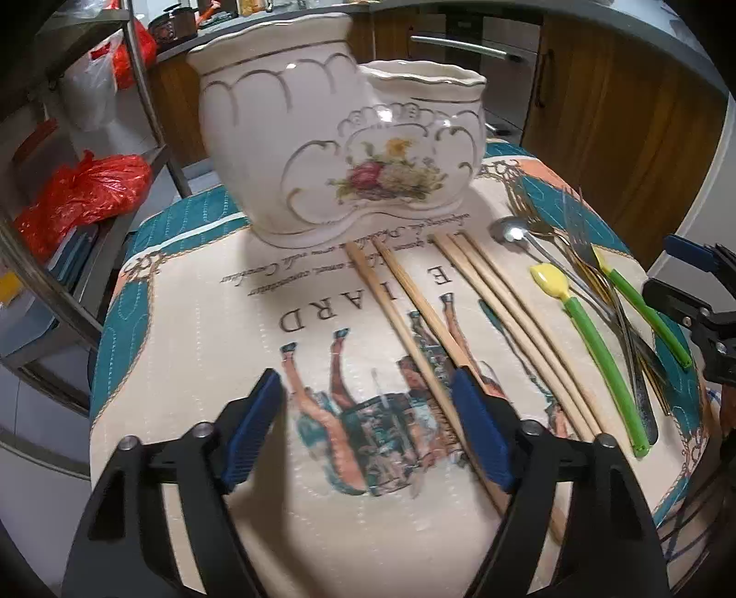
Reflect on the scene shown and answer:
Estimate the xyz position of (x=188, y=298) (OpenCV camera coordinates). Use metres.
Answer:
(-0.110, -0.002, 0.153)

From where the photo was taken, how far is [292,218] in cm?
14.8

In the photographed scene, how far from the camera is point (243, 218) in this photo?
19.3cm

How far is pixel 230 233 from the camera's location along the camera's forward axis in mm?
183

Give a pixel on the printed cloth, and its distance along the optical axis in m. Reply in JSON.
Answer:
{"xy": [221, 322], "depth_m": 0.143}

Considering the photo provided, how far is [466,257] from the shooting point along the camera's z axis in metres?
0.163

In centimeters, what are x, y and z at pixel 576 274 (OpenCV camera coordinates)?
(14.4, -1.8, 15.3)

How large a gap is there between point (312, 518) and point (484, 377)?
9.8 cm

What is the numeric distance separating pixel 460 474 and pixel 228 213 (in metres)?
0.226

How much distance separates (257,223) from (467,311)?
0.435 feet

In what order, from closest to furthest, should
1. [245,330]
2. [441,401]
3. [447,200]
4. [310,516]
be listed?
1. [310,516]
2. [441,401]
3. [245,330]
4. [447,200]

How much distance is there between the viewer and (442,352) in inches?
5.07

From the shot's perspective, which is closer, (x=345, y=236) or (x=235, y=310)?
(x=235, y=310)

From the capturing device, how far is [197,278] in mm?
162

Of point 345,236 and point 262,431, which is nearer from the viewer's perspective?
point 262,431

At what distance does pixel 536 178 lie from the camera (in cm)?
21.8

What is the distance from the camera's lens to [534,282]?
0.151m

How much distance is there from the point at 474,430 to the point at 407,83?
0.155m
